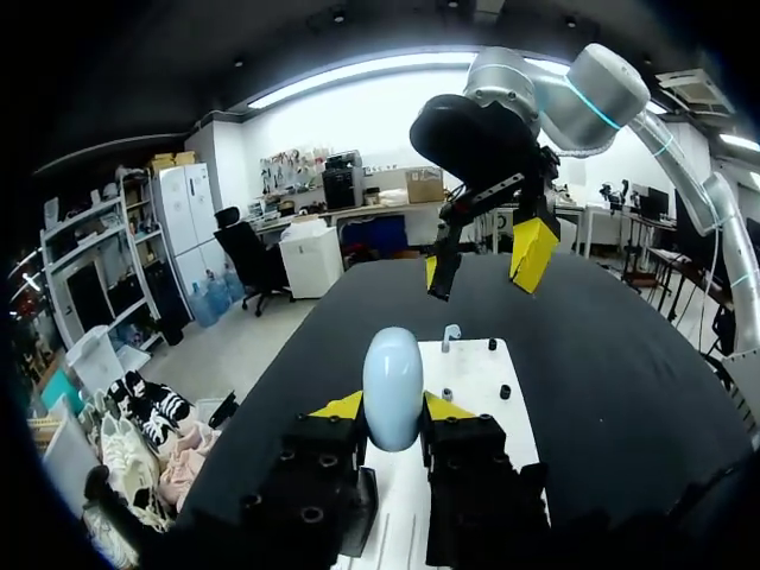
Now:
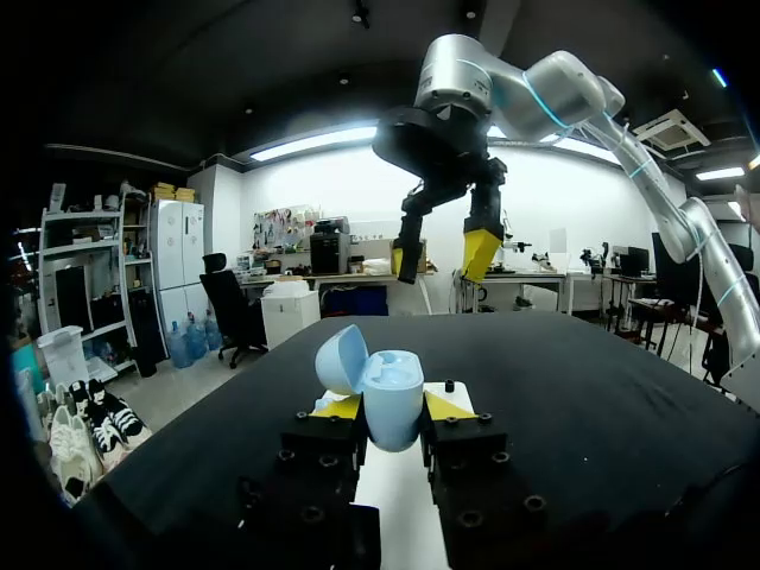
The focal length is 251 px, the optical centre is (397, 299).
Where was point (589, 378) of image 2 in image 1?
[609, 341]
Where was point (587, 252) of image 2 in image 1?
[606, 187]
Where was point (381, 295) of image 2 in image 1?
[400, 223]
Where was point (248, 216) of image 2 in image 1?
[254, 163]
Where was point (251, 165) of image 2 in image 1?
[249, 114]
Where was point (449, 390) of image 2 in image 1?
[492, 347]
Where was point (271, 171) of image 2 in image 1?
[271, 115]
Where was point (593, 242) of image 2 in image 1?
[613, 177]
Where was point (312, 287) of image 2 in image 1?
[330, 224]
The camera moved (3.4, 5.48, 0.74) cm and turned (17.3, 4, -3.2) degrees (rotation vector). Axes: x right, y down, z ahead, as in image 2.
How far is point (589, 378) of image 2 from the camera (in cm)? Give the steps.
In image 1: (609, 341)
Lens distortion: too large to triangulate
Estimated depth ≈ 25.2 cm
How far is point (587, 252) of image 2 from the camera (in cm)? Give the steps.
In image 1: (606, 187)
Lens distortion: too large to triangulate
Estimated depth ≈ 227.2 cm
